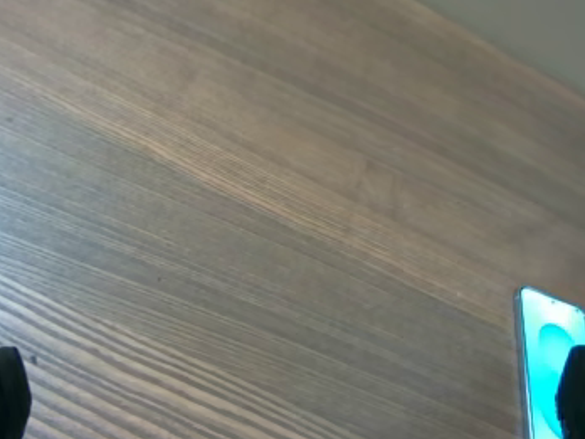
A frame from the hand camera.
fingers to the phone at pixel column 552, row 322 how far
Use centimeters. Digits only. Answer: 42.1
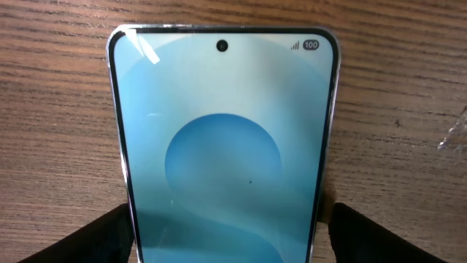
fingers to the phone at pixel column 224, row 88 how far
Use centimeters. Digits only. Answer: 5.1
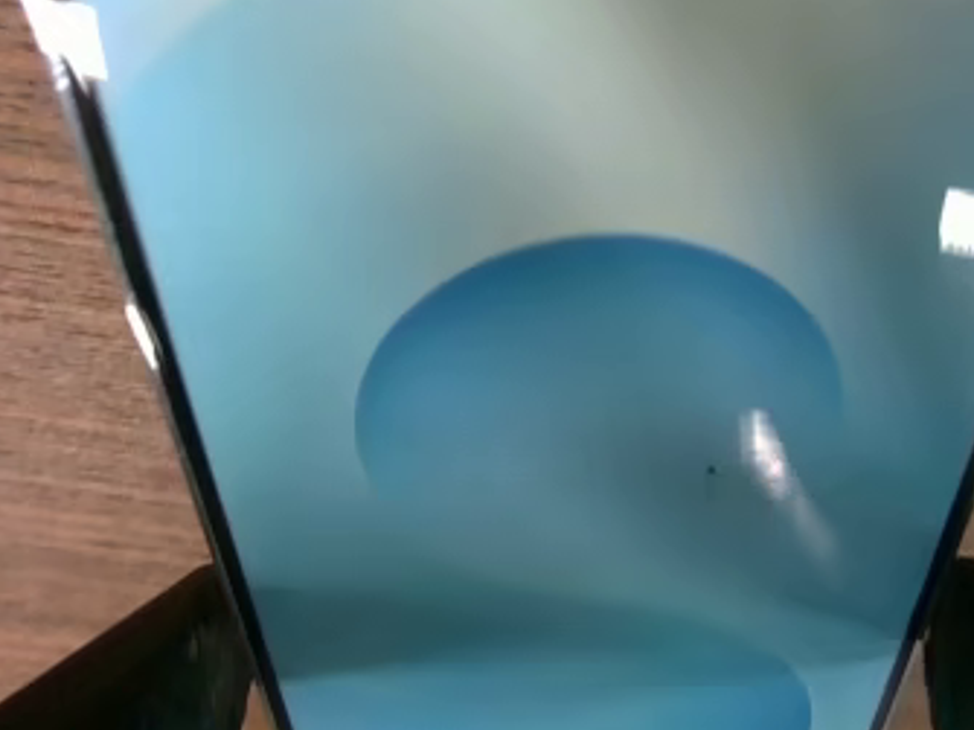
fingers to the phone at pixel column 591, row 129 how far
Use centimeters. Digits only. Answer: 5.0
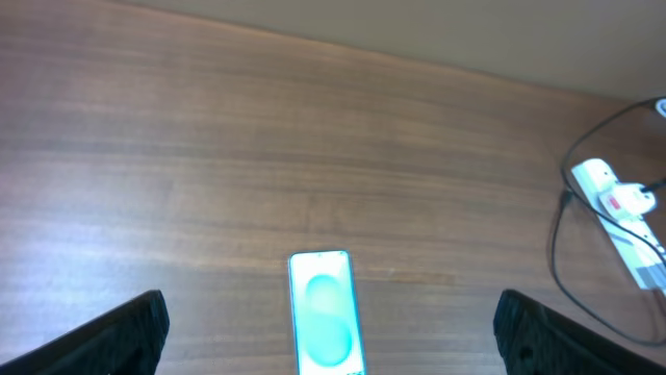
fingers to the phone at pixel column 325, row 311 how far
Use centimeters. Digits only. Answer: 28.8
